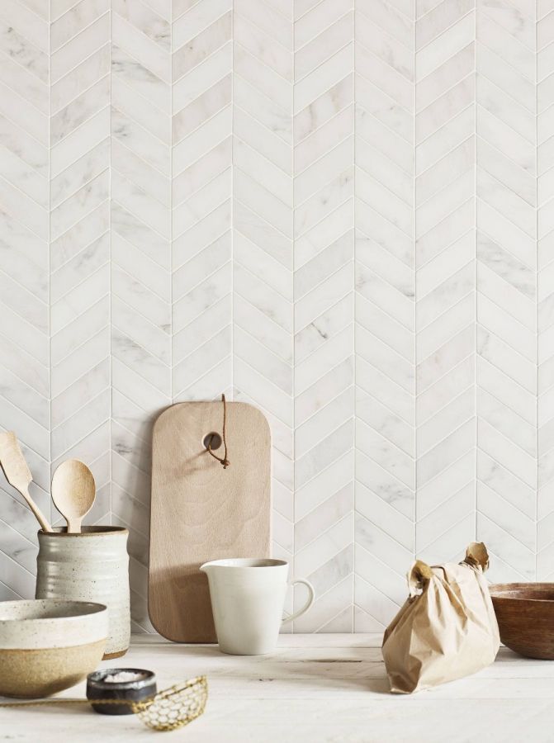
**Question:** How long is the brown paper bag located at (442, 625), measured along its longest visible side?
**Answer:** around 0.18 meters

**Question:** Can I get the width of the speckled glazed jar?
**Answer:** around 0.12 meters

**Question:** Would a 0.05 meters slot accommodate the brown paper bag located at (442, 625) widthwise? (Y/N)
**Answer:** N

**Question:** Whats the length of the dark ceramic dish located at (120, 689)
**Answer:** around 0.07 meters

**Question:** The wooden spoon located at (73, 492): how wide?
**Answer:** around 0.05 meters

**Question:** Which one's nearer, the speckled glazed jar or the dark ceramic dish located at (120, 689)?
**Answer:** the dark ceramic dish

